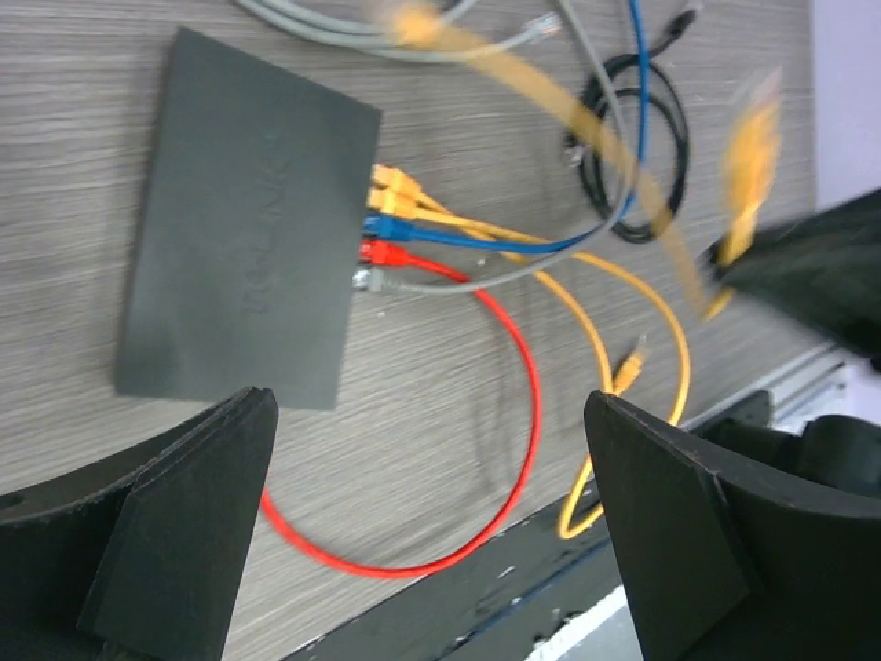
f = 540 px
- how far the red plug located at <380, 254> from gripper fingers
- 160 mm
